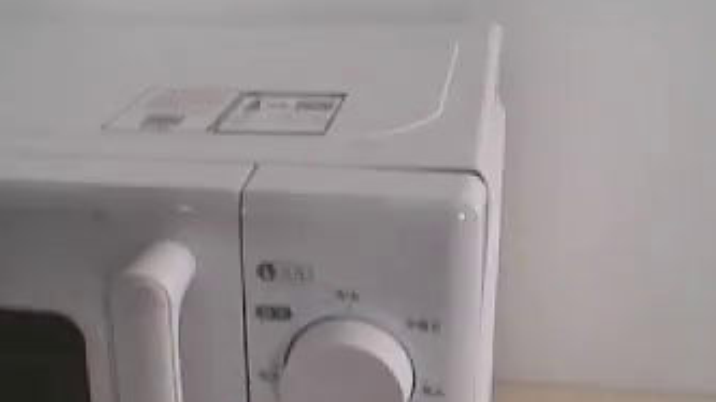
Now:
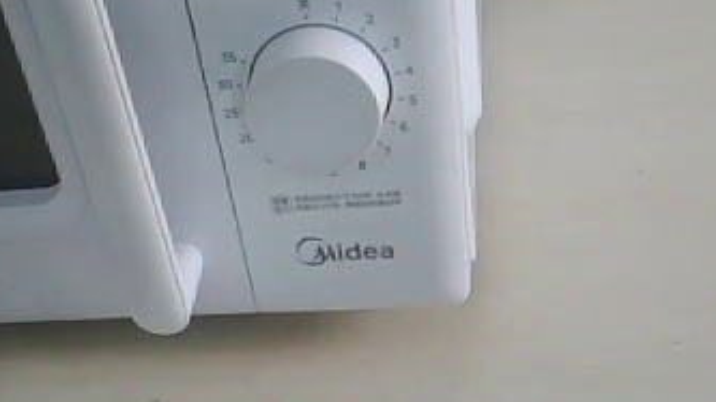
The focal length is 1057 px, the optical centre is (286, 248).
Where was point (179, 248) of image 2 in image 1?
out of view
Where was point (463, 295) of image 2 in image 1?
out of view
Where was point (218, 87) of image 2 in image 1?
out of view
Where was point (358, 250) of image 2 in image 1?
out of view
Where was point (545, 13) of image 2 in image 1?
out of view
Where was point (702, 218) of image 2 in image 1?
out of view
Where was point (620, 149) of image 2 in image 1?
out of view
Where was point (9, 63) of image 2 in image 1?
out of view
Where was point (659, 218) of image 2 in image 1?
out of view
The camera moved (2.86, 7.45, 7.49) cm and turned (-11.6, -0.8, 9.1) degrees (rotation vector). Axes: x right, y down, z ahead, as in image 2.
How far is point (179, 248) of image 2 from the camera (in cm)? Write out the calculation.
Match in image 1: out of view, so can't triangulate
Depth ≈ 38.3 cm
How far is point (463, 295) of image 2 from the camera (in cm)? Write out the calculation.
Match in image 1: out of view, so can't triangulate
Depth ≈ 37.8 cm
